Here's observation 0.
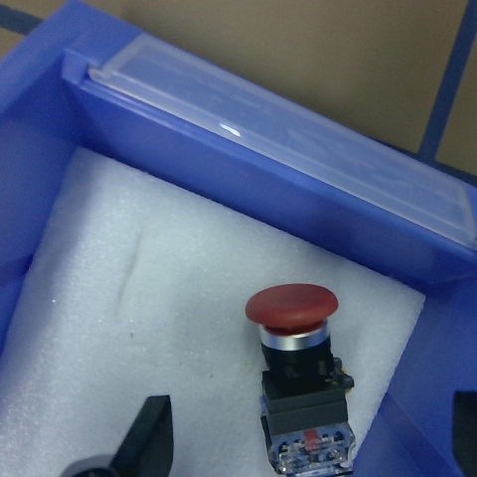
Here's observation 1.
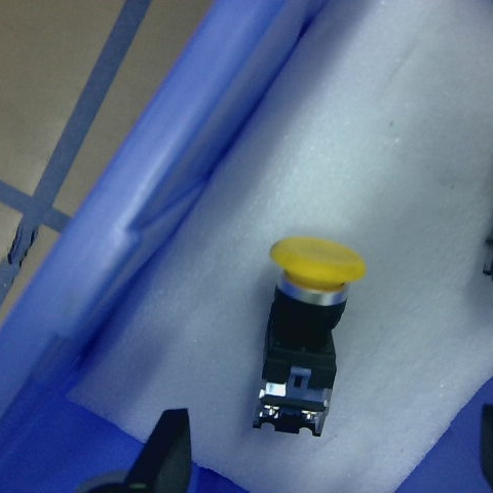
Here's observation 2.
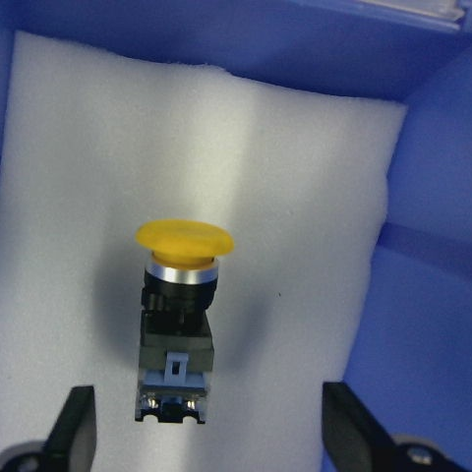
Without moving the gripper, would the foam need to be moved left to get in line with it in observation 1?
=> yes
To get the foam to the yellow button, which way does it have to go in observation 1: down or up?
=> down
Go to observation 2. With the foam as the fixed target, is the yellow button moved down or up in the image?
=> up
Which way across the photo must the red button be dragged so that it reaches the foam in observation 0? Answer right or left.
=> left
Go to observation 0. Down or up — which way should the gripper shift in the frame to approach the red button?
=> up
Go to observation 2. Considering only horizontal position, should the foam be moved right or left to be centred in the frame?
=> right
